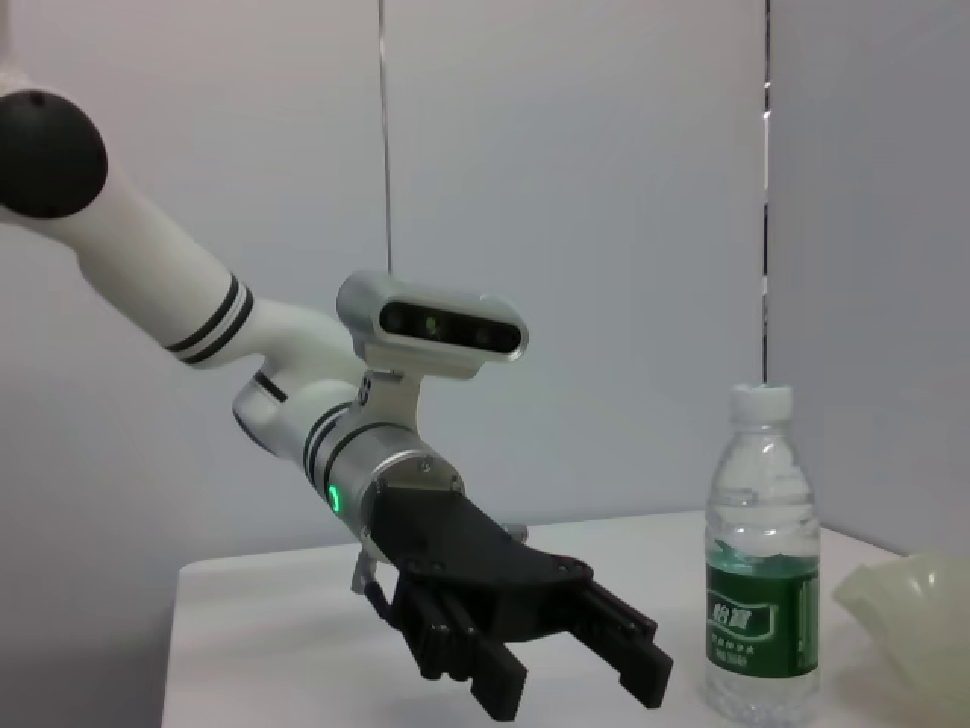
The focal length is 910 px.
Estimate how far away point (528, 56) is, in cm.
88.6
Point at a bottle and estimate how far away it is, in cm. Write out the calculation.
Position in the image: (763, 522)
Opposite edges: (707, 556), (819, 556)
Span in the image = 819 − 707 = 112 px
True span ≈ 5.7 cm
Distance = focal length × true span / span in the image = 910 × 5.7 / 112 = 46.3 cm
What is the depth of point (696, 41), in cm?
93.3
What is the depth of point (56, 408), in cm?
79.9
